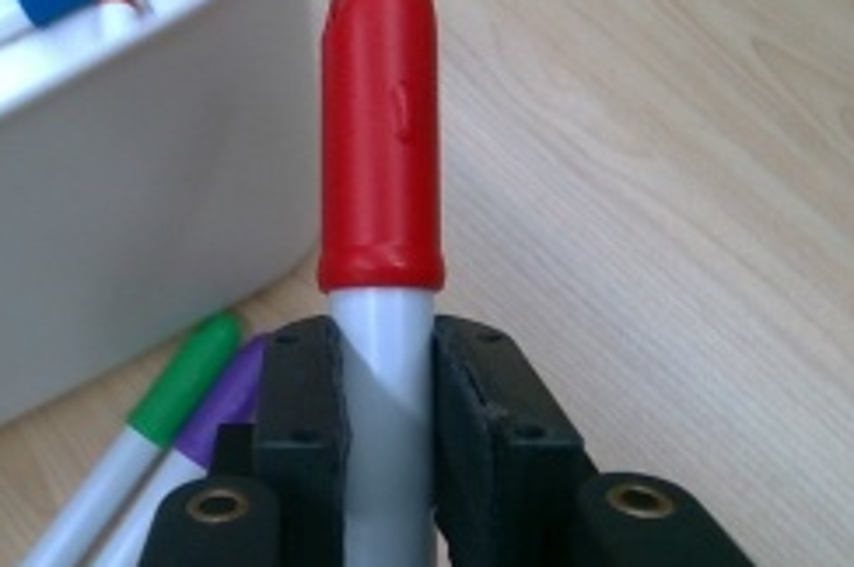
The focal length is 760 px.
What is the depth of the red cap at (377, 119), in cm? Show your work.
Physical size ≈ 1.5 cm
Opposite edges: (323, 119), (435, 119)
Size in the image = 435 - 323 = 112 px
Distance from the camera = focal length × physical size / size in the image = 760 × 1.5 / 112 = 10.2 cm
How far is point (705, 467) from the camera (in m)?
0.233
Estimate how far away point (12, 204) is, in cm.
14.1
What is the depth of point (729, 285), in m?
0.248
